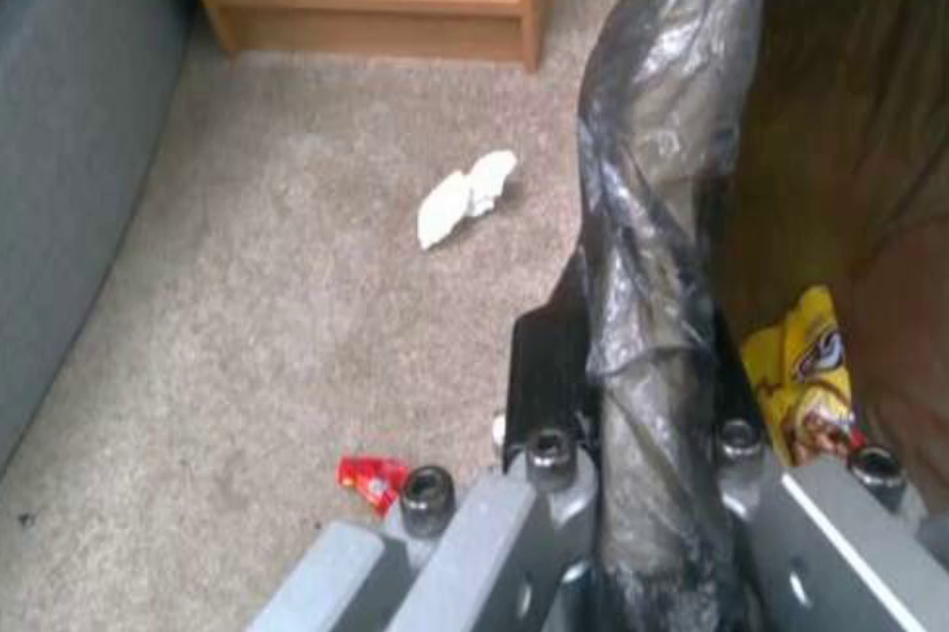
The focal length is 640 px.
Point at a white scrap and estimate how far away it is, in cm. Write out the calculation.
Location: (469, 194)
Edge pixels: (418, 224), (516, 163)
Size in pixels = √((516 - 418)² + (224 - 163)²) = 115 px
Physical size ≈ 11.2 cm
Depth = focal length · physical size / size in pixels = 640 · 11.2 / 115 = 62.3 cm
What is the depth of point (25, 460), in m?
0.543
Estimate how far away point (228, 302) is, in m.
0.635
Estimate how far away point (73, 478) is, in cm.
53.7
